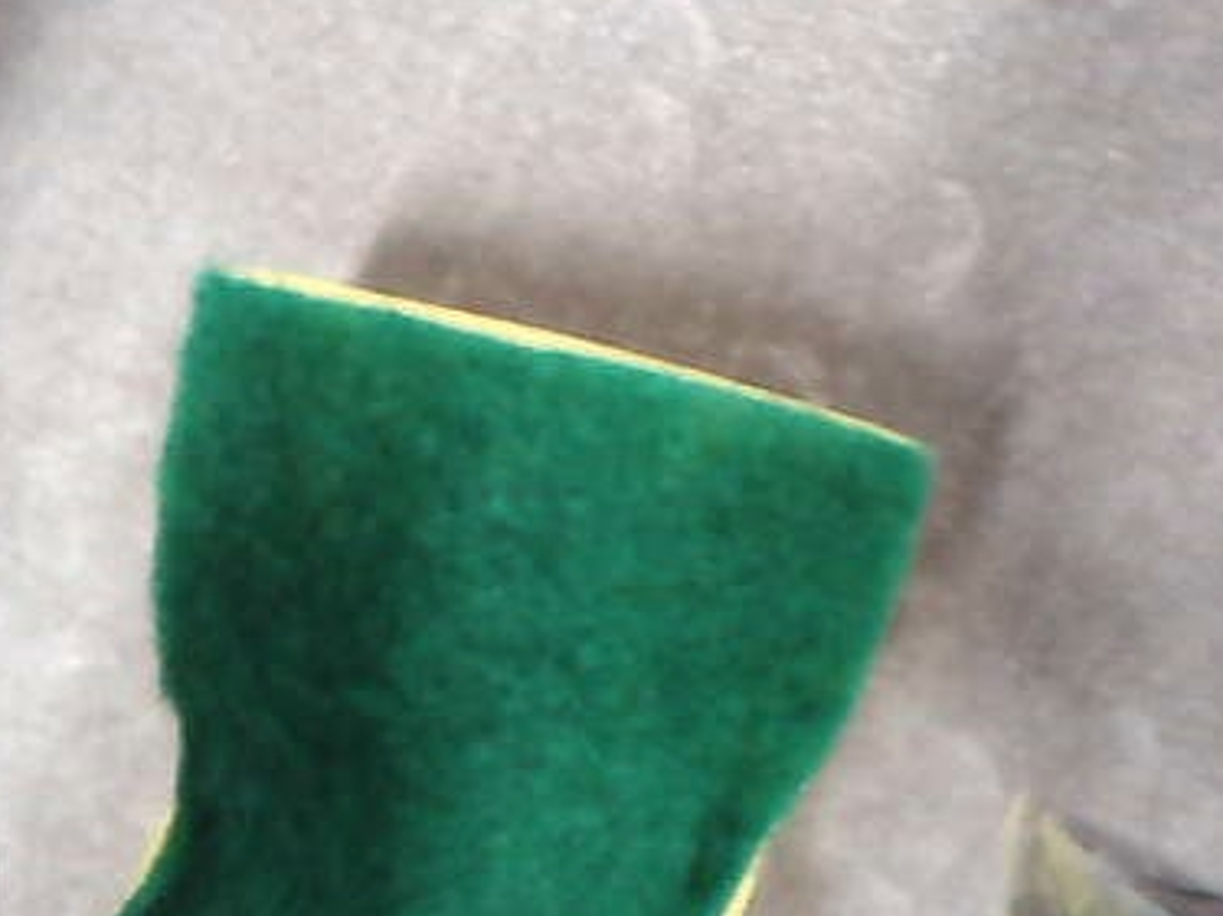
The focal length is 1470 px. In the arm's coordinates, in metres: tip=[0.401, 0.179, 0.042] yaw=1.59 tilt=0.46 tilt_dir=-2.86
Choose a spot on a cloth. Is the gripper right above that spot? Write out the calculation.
Cloth: at (452, 858)
Going straight down, the gripper lands at: (505, 840)
Gap right in the picture ≈ -0.004 m
Gap up in the picture ≈ -0.001 m
Picture right, in the arm's axes = (cos(yaw), sin(yaw)) = (cos(1.59), sin(1.59)) = (-0.019, 1.000)
Picture up, in the arm's axes = (-sin(yaw), cos(yaw)) = (-1.000, -0.019)
Move = gap right · picture right + gap up · picture up = -0.004 · (-0.019, 1.000) + (-0.001) · (-1.000, -0.019) = (0.001, -0.004) m
Goal = tip + move = (0.401, 0.179) + (0.001, -0.004) = (0.402, 0.175) m
Distance to move = √(0.001² + (-0.004)²) = 0.004 m
Lined up (within 0.02 m)? 0.004 < 0.02, so yes
